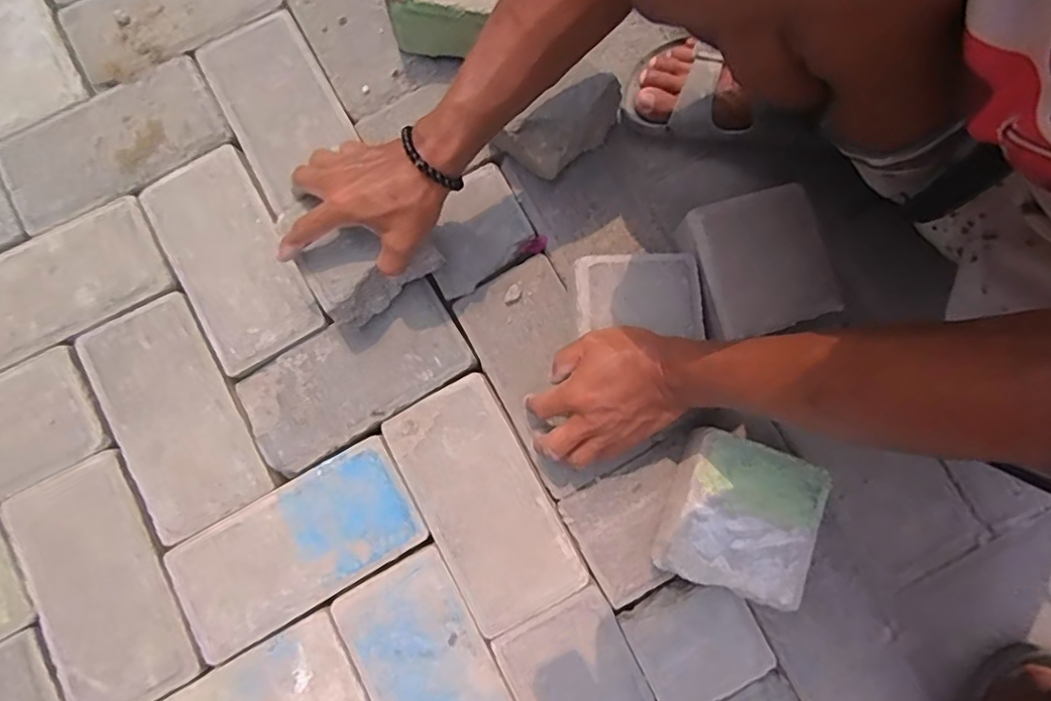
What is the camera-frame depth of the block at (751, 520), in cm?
50.3
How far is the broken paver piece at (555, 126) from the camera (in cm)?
55.7
